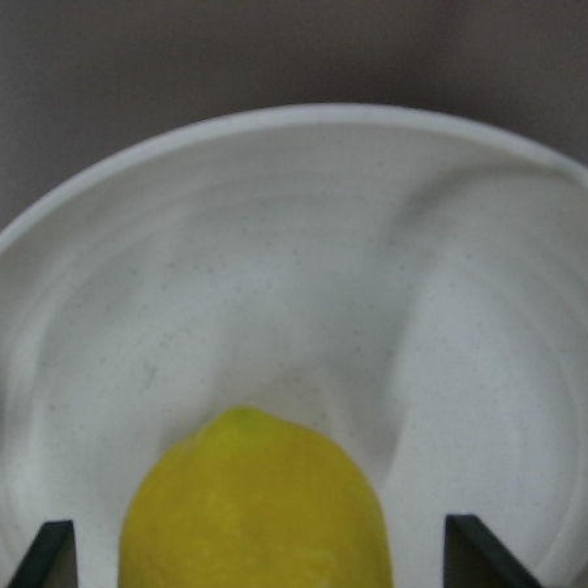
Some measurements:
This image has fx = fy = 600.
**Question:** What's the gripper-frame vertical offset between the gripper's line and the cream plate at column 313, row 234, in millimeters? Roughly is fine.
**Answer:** up 79 mm

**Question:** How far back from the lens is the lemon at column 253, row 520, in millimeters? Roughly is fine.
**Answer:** 109 mm

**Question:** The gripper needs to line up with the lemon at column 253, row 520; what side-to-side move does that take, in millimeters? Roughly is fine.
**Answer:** left 4 mm

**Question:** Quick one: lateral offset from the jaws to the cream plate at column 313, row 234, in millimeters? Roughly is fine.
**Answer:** right 11 mm

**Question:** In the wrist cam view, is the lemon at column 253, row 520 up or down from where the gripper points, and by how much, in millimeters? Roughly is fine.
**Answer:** up 26 mm

